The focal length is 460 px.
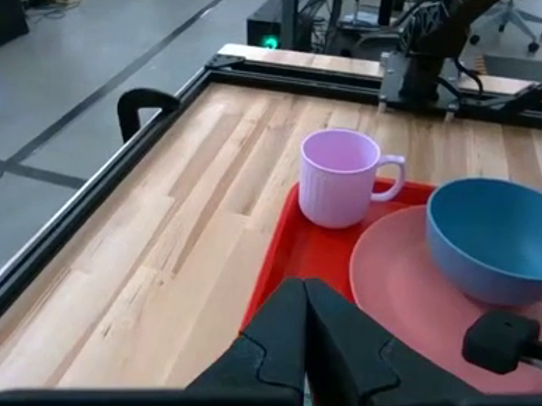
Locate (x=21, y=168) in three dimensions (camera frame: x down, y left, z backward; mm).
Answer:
(-160, 1172, -2117)

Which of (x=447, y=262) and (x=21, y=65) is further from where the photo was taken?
(x=21, y=65)

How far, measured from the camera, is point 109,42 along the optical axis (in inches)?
133.09

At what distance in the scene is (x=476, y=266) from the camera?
38.9 centimetres

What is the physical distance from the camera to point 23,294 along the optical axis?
1.498ft

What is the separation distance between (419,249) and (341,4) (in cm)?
232.9

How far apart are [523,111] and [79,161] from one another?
6.388 feet

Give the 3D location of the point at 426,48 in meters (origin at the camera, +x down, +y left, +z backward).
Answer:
(-0.235, -0.237, -0.703)

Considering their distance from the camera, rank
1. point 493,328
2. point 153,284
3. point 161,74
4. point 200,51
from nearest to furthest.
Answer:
point 493,328 → point 153,284 → point 161,74 → point 200,51

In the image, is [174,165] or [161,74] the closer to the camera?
[174,165]

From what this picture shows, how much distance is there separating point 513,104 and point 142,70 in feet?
8.73

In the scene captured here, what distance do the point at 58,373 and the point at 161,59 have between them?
301.8 centimetres

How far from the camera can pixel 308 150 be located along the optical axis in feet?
1.71

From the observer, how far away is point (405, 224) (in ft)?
1.72

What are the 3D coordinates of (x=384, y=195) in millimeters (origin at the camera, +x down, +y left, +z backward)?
(-9, -137, -553)

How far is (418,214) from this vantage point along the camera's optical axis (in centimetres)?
53.3

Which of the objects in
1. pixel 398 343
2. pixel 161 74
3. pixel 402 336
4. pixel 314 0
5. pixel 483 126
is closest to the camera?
pixel 398 343

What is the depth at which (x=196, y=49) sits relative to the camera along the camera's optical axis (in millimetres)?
3267

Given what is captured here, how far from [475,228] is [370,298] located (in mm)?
157

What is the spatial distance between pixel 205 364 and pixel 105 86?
2.74m

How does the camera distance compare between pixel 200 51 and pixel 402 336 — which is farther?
pixel 200 51

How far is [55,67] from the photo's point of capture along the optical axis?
3.02 meters

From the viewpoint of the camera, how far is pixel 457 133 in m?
0.72
